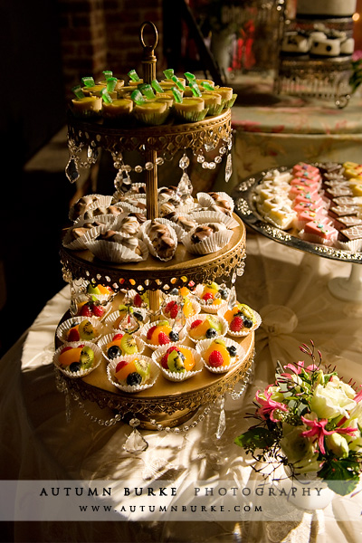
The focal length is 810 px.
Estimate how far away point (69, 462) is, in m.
1.140
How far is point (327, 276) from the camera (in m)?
1.679
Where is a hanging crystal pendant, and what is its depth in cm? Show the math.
Location: (222, 420)
Edge pixels: (219, 438), (223, 396)
Span in the image = sqrt((223 - 219)**2 + (438 - 396)**2) = 42 px
Actual span ~ 6.2 cm
Distance from the camera = focal length * actual span / span in the image = 810 * 6.2 / 42 = 119.6 cm
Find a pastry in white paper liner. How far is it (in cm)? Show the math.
Location: (117, 252)
Edge pixels: (87, 248), (147, 255)
Span in the image = sqrt((147 - 87)**2 + (255 - 248)**2) = 60 px
Actual span ~ 8.1 cm
Distance from the camera = focal length * actual span / span in the image = 810 * 8.1 / 60 = 109.3 cm
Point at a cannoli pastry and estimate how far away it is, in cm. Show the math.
Location: (161, 240)
Edge pixels: (153, 220), (169, 257)
Span in the image = sqrt((169 - 153)**2 + (257 - 220)**2) = 40 px
Actual span ~ 5.4 cm
Distance from the camera = focal length * actual span / span in the image = 810 * 5.4 / 40 = 109.3 cm
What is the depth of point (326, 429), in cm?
103.0
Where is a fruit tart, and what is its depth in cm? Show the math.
Location: (132, 373)
Edge pixels: (107, 373), (158, 372)
Span in the image = sqrt((158 - 107)**2 + (373 - 372)**2) = 51 px
Actual span ~ 7.1 cm
Distance from the camera = focal length * actual span / span in the image = 810 * 7.1 / 51 = 112.8 cm
